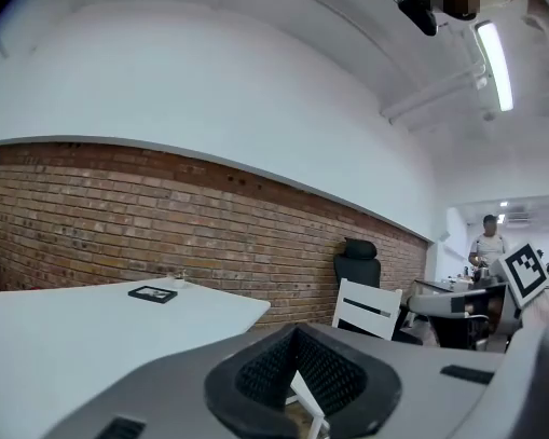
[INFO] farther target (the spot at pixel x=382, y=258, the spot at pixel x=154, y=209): the spot at pixel x=382, y=258
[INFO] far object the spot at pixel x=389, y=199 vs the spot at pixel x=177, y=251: the spot at pixel x=389, y=199
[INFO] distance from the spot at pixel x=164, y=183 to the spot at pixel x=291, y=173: 76.0 cm
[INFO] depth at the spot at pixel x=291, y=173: 102.3 cm
